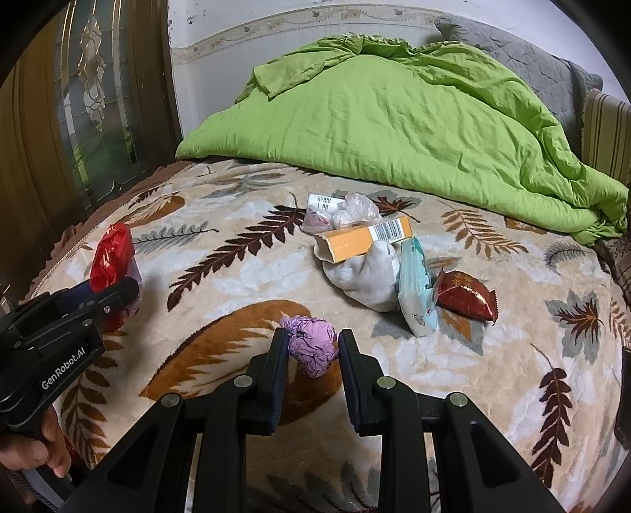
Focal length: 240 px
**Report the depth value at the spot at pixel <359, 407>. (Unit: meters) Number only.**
0.068

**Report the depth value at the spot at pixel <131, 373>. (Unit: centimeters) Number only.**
14.5

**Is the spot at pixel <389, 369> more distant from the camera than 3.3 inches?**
yep

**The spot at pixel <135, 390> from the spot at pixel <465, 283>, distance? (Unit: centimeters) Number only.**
29.4

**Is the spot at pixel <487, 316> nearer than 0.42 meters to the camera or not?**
yep

